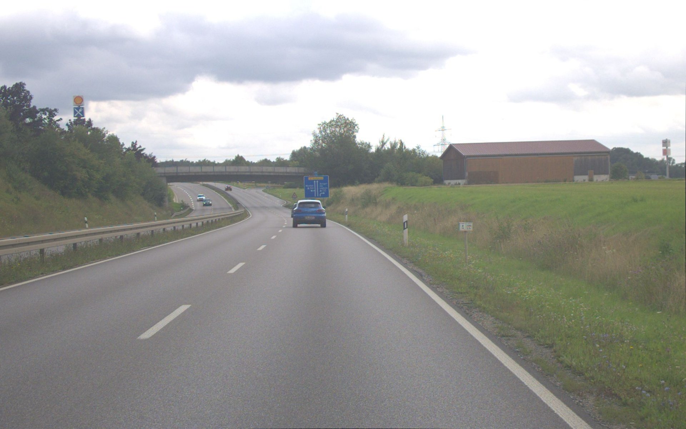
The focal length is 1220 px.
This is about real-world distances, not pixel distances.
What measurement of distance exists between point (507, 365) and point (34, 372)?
4.20 metres

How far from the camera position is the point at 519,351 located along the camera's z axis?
12307mm

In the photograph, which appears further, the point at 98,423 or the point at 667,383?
the point at 667,383

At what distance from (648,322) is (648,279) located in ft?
21.2

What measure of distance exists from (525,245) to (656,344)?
21.2 meters

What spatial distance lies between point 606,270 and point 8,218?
58.8 metres

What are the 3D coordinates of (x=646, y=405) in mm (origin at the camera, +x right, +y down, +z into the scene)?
(2224, 1409, 8900)

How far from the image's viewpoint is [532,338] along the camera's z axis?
13.5 m

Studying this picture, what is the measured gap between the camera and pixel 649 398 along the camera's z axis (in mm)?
8907

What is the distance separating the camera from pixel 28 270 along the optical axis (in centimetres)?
2496

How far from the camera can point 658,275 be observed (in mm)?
20144

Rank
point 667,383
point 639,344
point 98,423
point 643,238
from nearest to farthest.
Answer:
point 98,423 → point 667,383 → point 639,344 → point 643,238

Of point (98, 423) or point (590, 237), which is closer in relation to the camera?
point (98, 423)

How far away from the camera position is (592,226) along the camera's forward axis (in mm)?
32601

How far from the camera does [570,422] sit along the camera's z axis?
833cm

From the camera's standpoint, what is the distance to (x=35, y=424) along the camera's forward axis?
324 inches

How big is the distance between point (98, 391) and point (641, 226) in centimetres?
2113

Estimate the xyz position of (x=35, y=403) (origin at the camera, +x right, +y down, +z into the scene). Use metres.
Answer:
(-2.27, 1.42, 9.09)

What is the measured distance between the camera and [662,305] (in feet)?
65.5

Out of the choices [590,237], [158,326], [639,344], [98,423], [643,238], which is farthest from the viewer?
[590,237]

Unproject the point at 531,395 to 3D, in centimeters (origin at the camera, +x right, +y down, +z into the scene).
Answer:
(146, 141, 938)

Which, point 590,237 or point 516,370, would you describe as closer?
point 516,370

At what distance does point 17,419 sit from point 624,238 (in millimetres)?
21143
